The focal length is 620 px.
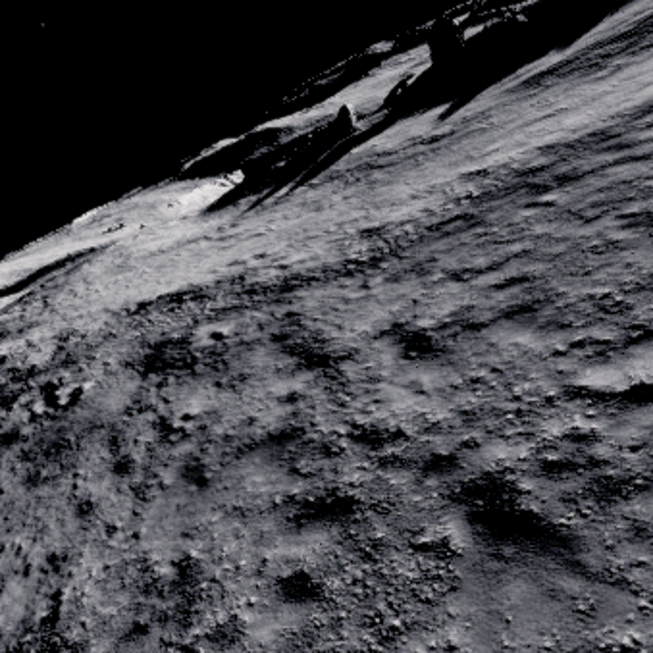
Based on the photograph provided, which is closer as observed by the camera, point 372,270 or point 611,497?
point 611,497

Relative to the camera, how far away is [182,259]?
29.0 m

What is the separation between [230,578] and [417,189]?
1530 centimetres

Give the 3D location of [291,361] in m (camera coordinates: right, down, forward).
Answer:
(-0.71, 0.59, 12.31)

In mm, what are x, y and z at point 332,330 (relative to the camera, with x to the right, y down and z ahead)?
(85, 0, 12651)

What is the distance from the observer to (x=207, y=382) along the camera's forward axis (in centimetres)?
1358

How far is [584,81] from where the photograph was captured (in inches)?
892

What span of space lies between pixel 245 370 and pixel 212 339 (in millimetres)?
3056

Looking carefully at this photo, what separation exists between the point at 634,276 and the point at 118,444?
10.1 m

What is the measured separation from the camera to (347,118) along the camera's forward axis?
4304 centimetres

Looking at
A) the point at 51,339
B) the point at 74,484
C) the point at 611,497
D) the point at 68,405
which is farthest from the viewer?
the point at 51,339

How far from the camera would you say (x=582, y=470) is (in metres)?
6.22

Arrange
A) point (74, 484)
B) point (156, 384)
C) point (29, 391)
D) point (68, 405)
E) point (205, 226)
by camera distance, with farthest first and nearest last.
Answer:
point (205, 226), point (29, 391), point (68, 405), point (156, 384), point (74, 484)

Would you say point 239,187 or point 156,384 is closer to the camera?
point 156,384

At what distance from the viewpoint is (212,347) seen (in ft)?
50.3

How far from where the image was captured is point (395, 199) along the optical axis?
67.9 ft

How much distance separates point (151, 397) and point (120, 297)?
13081mm

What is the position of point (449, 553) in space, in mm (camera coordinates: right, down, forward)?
(1139, 2066, 6292)

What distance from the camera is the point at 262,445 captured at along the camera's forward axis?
9.92m

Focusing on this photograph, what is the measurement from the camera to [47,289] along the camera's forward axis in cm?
3532

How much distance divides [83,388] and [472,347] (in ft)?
39.4

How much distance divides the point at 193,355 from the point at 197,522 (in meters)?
6.87

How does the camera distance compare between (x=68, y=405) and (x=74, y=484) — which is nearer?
(x=74, y=484)
